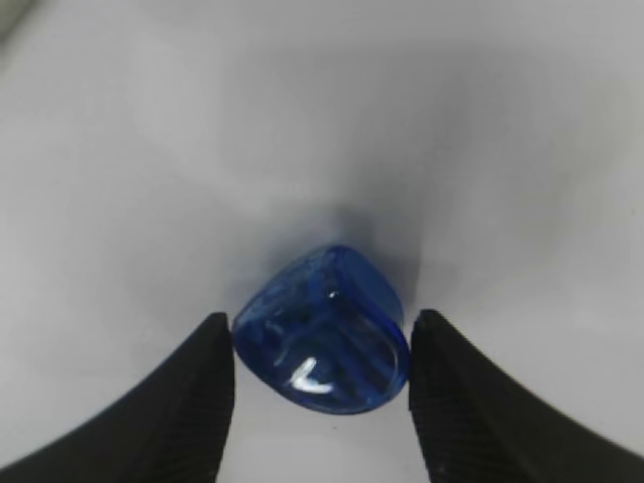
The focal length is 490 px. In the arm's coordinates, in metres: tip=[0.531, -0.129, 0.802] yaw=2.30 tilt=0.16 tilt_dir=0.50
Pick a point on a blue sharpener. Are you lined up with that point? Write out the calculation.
Blue sharpener: pixel (322, 343)
Spot straight below the gripper: (319, 325)
Error right in the image ≈ 0.001 m
Error up in the image ≈ 0.001 m
Image right, in the arm's axes = (cos(yaw), sin(yaw)) = (cos(2.30), sin(2.30)) = (-0.666, 0.746)
Image up, in the arm's axes = (-sin(yaw), cos(yaw)) = (-0.746, -0.666)
Move = error right × image right + error up × image up = 0.001 × (-0.666, 0.746) + 0.001 × (-0.746, -0.666) = (-0.001, 0.000) m
New position = tip + move = (0.531, -0.129) + (-0.001, 0.000) = (0.530, -0.129) m
Length of the move = √((-0.001)² + 0.000²) = 0.001 m
Lined up (within 0.02 m)? 0.001 < 0.02, so yes
